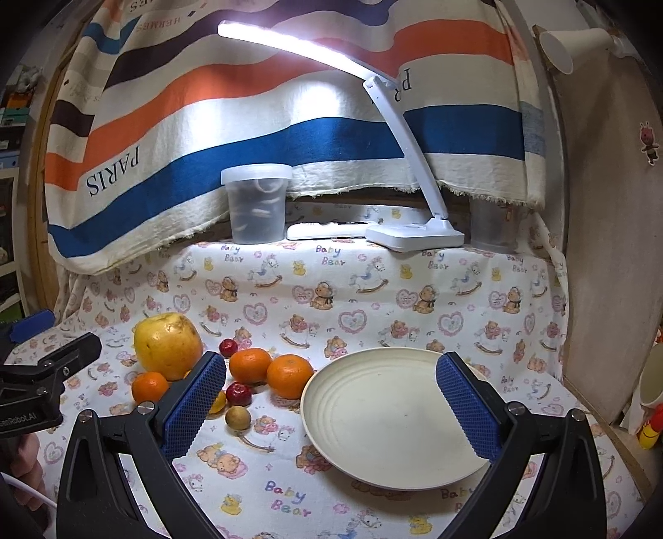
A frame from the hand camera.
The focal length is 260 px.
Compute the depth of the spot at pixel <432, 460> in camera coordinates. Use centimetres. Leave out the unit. 16.0
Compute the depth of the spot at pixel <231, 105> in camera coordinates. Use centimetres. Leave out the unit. 30.7
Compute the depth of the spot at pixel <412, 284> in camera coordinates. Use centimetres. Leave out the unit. 30.9
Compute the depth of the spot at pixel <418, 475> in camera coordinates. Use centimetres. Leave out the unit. 14.5
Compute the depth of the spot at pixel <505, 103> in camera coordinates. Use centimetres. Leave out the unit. 19.1
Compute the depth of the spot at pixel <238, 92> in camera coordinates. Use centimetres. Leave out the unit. 30.5
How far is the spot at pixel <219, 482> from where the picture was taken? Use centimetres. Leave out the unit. 13.6
